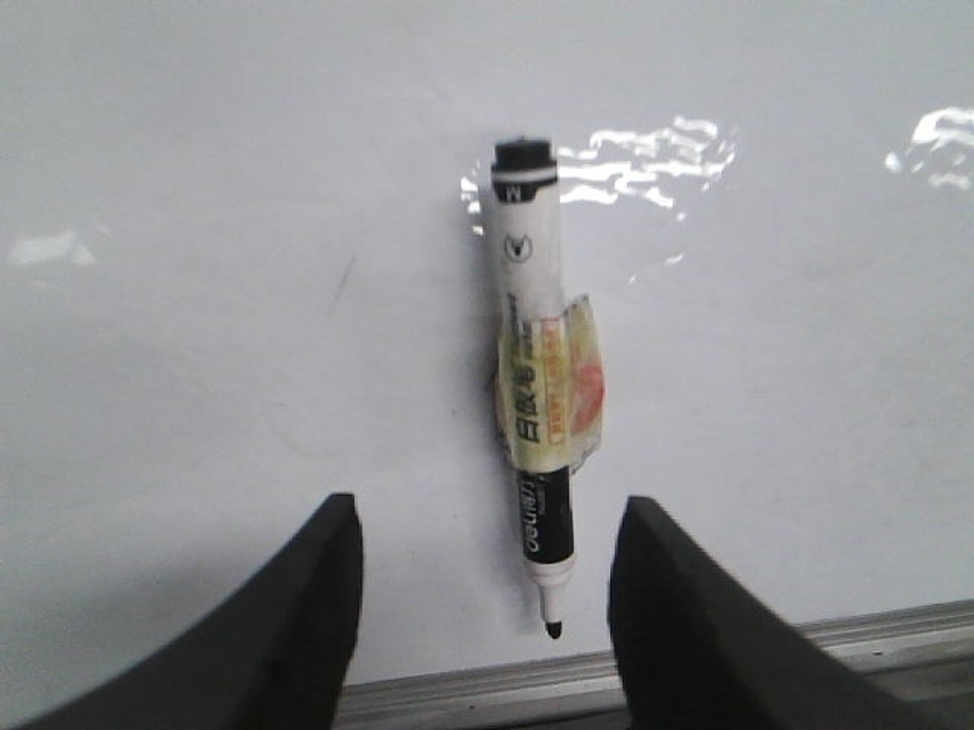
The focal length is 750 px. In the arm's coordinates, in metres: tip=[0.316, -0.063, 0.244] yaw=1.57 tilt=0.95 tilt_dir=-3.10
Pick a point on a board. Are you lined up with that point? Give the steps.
Board: pixel (229, 306)
Where the gripper would land if lowered straight down: (490, 693)
Error right in the picture: about -0.068 m
Error up in the picture: about 0.077 m
Picture right, in the arm's axes = (cos(yaw), sin(yaw)) = (cos(1.57), sin(1.57)) = (0.001, 1.000)
Picture up, in the arm's axes = (-sin(yaw), cos(yaw)) = (-1.000, 0.001)
Move = error right * picture right + error up * picture up = -0.068 * (0.001, 1.000) + 0.077 * (-1.000, 0.001) = (-0.077, -0.068) m
New position = tip + move = (0.316, -0.063) + (-0.077, -0.068) = (0.239, -0.131) m
Length of the move = sqrt((-0.077)^2 + (-0.068)^2) = 0.103 m
Lined up (within 0.02 m)? 0.103 >= 0.02, so no
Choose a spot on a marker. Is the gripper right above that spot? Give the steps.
Marker: pixel (533, 365)
Where the gripper would land if lowered straight down: (490, 693)
Error right in the picture: about 0.010 m
Error up in the picture: about 0.057 m
Picture right, in the arm's axes = (cos(yaw), sin(yaw)) = (cos(1.57), sin(1.57)) = (0.001, 1.000)
Picture up, in the arm's axes = (-sin(yaw), cos(yaw)) = (-1.000, 0.001)
Move = error right * picture right + error up * picture up = 0.010 * (0.001, 1.000) + 0.057 * (-1.000, 0.001) = (-0.057, 0.010) m
New position = tip + move = (0.316, -0.063) + (-0.057, 0.010) = (0.259, -0.053) m
Length of the move = sqrt((-0.057)^2 + 0.010^2) = 0.058 m
Lined up (within 0.02 m)? 0.058 >= 0.02, so no
